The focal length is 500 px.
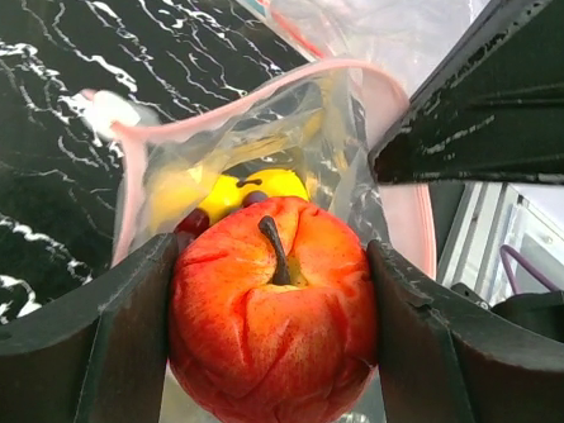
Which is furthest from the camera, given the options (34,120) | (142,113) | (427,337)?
(142,113)

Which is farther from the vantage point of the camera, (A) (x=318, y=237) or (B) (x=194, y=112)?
(B) (x=194, y=112)

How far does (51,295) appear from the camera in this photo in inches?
14.14

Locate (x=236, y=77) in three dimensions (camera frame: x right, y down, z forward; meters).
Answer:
(-0.050, -0.148, 0.540)

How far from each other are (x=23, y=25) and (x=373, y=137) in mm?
423

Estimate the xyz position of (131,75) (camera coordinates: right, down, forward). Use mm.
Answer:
(-148, -134, 478)

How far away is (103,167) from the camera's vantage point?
422 mm

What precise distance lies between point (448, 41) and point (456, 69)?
0.381m

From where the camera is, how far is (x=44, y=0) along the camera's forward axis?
47.0 cm

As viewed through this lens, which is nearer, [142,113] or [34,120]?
[34,120]

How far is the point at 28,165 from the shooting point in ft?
1.290

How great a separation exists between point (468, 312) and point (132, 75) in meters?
0.453

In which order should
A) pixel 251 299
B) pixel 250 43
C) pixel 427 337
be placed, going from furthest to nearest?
pixel 250 43, pixel 251 299, pixel 427 337

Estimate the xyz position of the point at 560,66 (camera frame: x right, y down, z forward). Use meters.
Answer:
(0.072, -0.037, 0.124)

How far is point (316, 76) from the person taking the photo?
0.484 feet

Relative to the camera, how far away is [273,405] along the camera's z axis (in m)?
0.114

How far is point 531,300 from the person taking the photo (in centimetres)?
38.8

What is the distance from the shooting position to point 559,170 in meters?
0.137

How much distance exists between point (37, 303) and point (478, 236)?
0.488 metres

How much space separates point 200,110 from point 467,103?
1.285ft

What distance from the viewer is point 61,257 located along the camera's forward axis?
0.374 m

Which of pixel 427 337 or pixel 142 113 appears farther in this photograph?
pixel 142 113

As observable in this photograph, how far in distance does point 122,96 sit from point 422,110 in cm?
38.1
